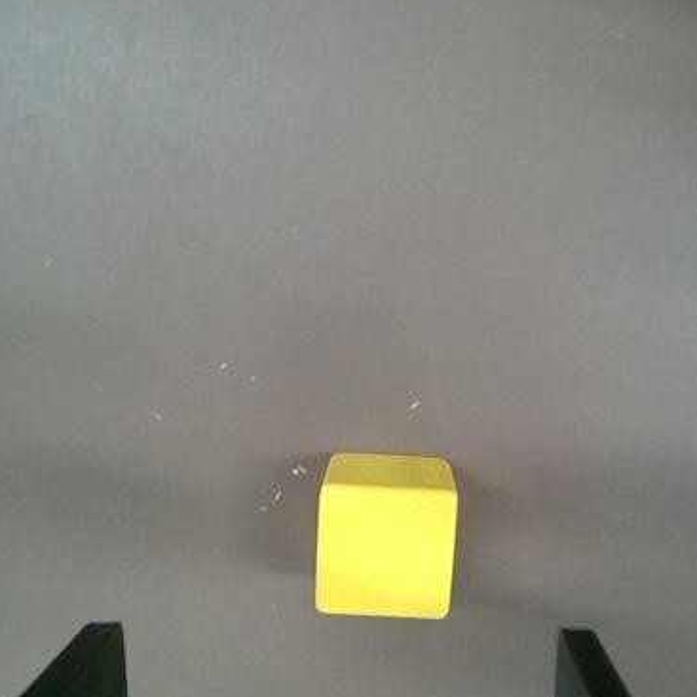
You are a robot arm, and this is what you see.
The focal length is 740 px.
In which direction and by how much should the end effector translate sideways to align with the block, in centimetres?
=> 0.9cm to the right
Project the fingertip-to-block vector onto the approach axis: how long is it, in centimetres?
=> ~9.7cm
